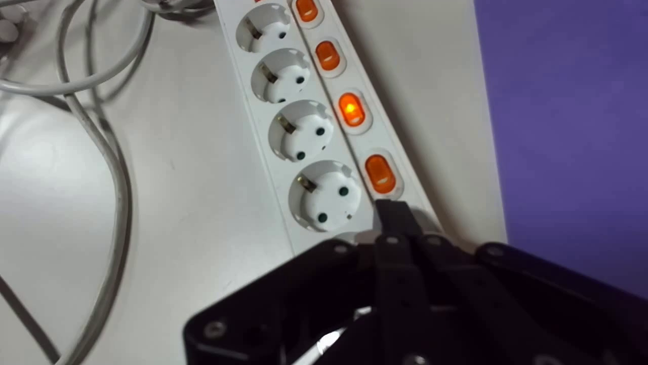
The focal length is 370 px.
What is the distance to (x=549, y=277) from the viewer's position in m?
0.11

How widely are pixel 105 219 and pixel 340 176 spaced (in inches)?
7.84

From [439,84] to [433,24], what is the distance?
4.7 centimetres

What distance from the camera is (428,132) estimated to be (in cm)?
22.7

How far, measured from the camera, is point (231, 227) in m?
0.25

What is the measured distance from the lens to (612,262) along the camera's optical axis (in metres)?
0.18

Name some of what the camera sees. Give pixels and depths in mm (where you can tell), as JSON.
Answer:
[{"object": "long white plastic power strip", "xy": [340, 151], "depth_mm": 186}, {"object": "pale gray cord", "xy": [122, 203]}]

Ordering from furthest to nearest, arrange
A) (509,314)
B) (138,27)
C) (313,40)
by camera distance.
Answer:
(138,27), (313,40), (509,314)

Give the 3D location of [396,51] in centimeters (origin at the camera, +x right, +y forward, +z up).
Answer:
(4.7, 25.1, 9.0)

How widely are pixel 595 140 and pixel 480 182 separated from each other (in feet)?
0.20

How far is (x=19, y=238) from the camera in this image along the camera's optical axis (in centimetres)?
30.3

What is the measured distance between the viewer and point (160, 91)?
1.007ft

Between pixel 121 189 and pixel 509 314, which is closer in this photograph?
pixel 509 314

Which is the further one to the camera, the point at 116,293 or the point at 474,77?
the point at 116,293

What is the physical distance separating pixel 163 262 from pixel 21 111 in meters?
0.24

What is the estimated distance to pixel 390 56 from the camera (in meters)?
0.25

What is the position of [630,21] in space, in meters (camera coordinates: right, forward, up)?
(0.169, 0.207, 0.091)

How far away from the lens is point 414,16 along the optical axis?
0.25m
